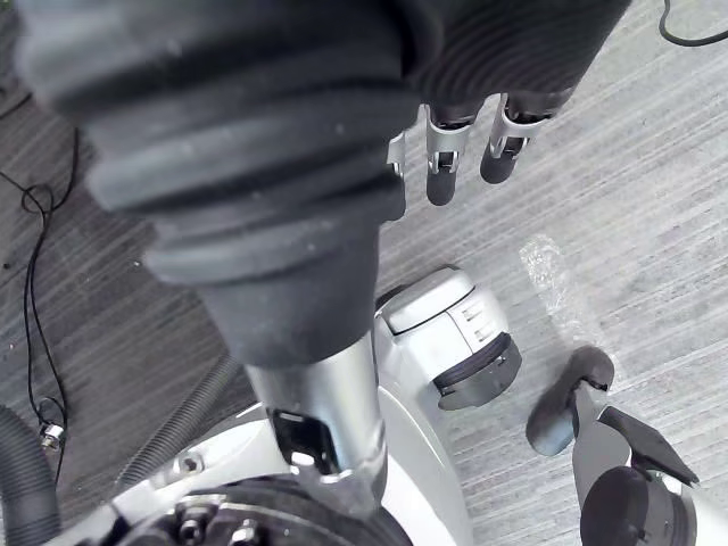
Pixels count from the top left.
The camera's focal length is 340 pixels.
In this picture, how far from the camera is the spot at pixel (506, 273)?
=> 0.590 meters.
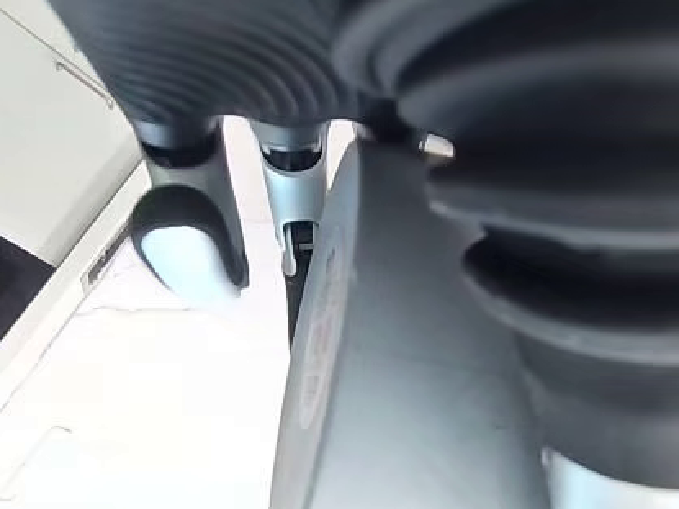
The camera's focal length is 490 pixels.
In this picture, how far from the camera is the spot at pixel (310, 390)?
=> 0.090 meters.
